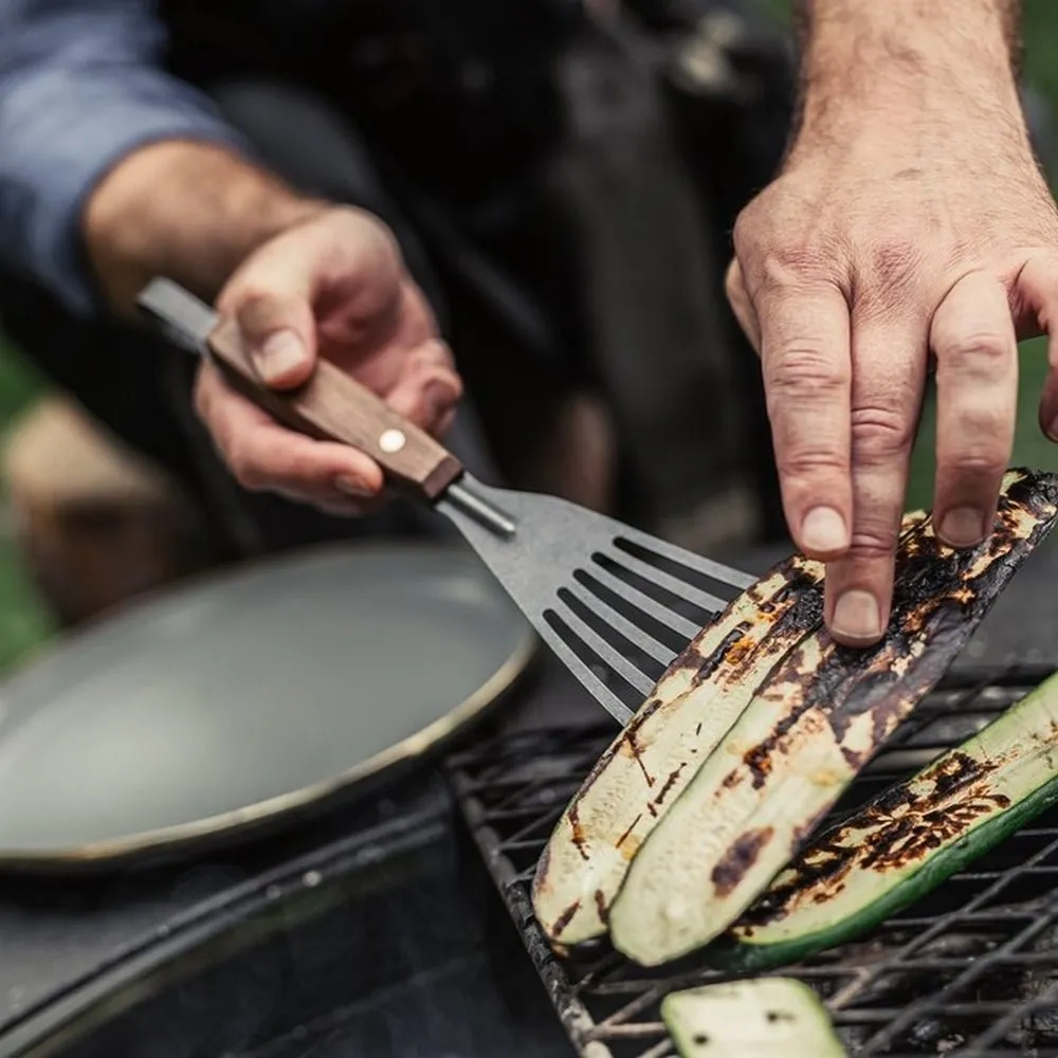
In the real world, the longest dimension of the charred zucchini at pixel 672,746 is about 168 millimetres.
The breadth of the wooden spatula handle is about 23 millimetres.
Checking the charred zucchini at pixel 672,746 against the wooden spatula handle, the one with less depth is the charred zucchini.
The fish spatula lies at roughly 710 millimetres from the camera.
